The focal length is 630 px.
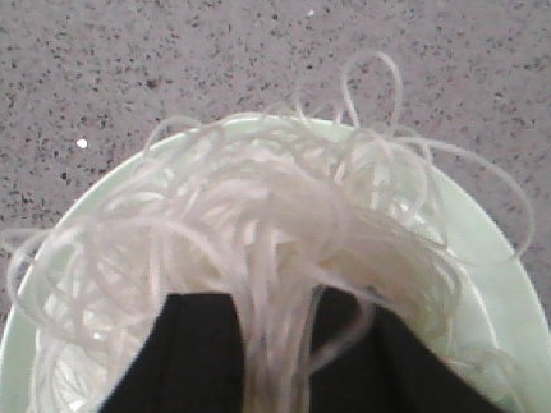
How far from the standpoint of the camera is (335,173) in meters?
0.234

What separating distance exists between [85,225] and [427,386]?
0.169m

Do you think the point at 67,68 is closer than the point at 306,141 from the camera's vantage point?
No

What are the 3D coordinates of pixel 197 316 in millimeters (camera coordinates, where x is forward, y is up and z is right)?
(97, -17, -12)

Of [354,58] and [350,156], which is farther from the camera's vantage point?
[354,58]

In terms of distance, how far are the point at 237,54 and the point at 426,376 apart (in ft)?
0.709

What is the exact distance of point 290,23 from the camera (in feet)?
0.934

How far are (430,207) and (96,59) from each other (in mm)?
157

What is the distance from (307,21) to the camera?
0.285 metres

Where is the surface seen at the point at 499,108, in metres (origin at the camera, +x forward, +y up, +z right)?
(0.271, 0.042, 0.096)

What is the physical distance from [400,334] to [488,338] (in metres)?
0.146

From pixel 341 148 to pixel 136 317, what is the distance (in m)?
0.124

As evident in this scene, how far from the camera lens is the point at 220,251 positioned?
124mm

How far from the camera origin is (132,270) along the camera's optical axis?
144 millimetres

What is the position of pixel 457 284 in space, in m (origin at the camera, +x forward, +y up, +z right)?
(0.231, -0.028, 0.065)

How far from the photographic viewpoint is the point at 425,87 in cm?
27.4

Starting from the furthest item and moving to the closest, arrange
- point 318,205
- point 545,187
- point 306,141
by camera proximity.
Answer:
point 545,187 → point 306,141 → point 318,205

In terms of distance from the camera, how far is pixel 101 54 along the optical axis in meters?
0.277

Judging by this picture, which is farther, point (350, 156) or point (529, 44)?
point (529, 44)

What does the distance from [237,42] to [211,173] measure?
0.493ft

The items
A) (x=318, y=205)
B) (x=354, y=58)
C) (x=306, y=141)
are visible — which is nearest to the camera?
(x=318, y=205)

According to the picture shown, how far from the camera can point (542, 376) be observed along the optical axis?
212 millimetres

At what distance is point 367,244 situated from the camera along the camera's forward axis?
12.6 centimetres
